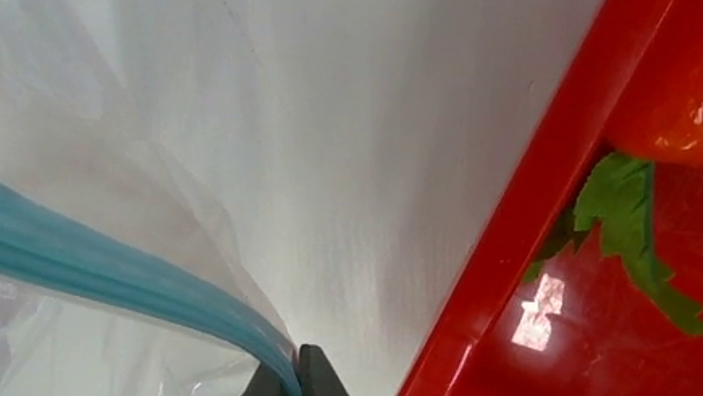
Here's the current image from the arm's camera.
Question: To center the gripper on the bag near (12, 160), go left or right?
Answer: Left, that's it.

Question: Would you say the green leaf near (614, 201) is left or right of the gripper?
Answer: From what I can see, right.

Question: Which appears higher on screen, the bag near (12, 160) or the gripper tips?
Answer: The bag near (12, 160) is higher in the camera image.

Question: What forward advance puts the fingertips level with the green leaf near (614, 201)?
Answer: About 0.05 meters.

